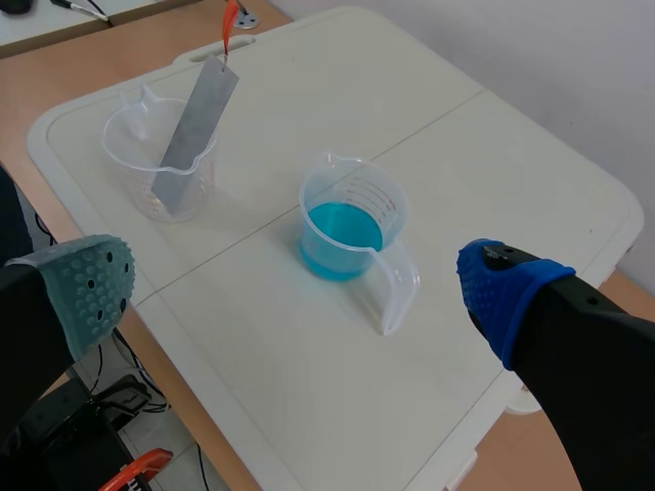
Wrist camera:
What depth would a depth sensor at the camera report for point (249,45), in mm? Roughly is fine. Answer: I'd say 551 millimeters.
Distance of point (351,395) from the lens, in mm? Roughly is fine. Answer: 334 millimeters or so.
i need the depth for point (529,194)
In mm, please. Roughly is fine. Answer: Roughly 481 millimeters from the viewpoint.
